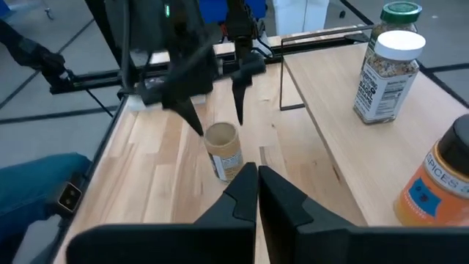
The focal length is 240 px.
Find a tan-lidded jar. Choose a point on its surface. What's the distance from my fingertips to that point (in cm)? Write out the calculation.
Where the fingertips would meet: at (259, 175), depth ~ 10.9 cm
Tan-lidded jar: at (222, 136), depth ~ 39.5 cm
Forward = object depth - fingertip depth = 39.5 - 10.9 = 28.6 cm
Right of the fingertips ~ -3.3 cm
Down from the fingertips ~ -1.5 cm
Total distance = sqrt(forward**2 + right**2 + down**2) = sqrt(28.6**2 + (-3.3)**2 + (-1.5)**2) = 28.8 cm
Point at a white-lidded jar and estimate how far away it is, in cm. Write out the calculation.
Position in the image: (390, 72)
Edge pixels: (364, 65), (409, 87)
Size in the image = sqrt((409 - 364)**2 + (87 - 65)**2) = 50 px
True size ~ 5.5 cm
Distance = focal length * true size / size in the image = 240 * 5.5 / 50 = 26.4 cm
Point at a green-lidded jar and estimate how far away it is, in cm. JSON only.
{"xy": [401, 12], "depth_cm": 29.9}
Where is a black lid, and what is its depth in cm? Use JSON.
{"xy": [453, 145], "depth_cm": 15.8}
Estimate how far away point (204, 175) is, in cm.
47.3
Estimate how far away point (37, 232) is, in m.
1.110
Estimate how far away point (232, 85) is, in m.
0.341
